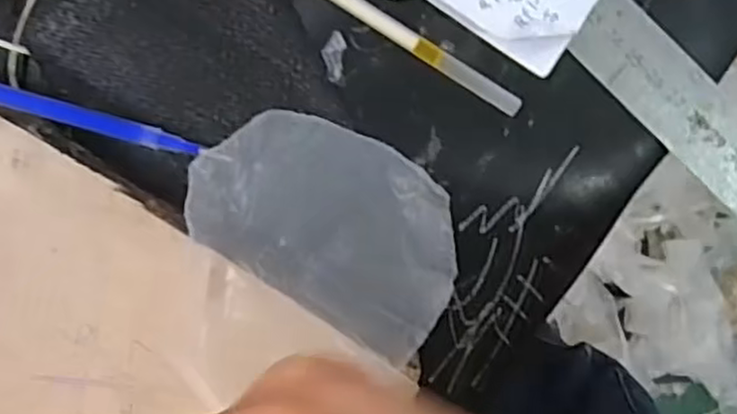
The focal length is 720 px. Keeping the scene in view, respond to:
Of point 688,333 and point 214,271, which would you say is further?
point 688,333

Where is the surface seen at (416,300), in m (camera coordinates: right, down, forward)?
(0.016, 0.029, 0.233)

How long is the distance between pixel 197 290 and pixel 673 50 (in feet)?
0.568

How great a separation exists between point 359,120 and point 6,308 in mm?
122

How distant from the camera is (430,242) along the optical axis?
235mm

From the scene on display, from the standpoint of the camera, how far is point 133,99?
0.224m

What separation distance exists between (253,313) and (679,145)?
15.1 cm

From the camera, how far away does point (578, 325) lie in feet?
3.206

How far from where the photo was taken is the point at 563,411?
373mm

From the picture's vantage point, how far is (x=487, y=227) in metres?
0.241

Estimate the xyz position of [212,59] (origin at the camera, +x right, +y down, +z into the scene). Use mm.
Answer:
(-48, -46, 223)

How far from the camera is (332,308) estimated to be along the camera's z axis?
22.8 cm

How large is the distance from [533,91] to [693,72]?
0.179ft

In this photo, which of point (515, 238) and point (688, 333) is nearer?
point (515, 238)

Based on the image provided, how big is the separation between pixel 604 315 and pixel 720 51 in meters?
0.767

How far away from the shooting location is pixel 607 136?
239 millimetres

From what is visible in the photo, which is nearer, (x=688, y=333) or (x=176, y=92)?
(x=176, y=92)

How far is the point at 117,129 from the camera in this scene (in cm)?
22.5

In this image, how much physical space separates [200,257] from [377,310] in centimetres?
5.7

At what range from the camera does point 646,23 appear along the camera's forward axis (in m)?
0.233

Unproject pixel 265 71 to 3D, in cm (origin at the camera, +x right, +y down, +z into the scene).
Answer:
(-3.3, -4.3, 22.8)
